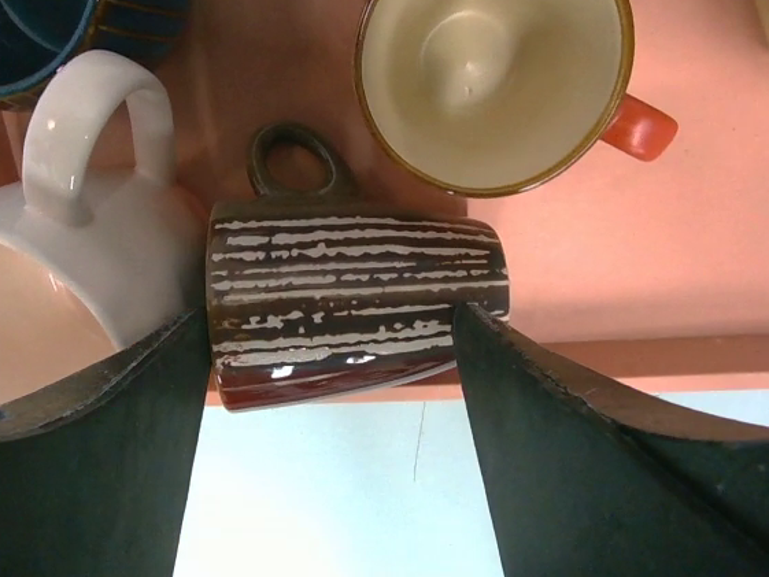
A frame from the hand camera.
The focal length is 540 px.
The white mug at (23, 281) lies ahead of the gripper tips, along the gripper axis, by 3 centimeters.
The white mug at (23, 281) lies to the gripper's left.
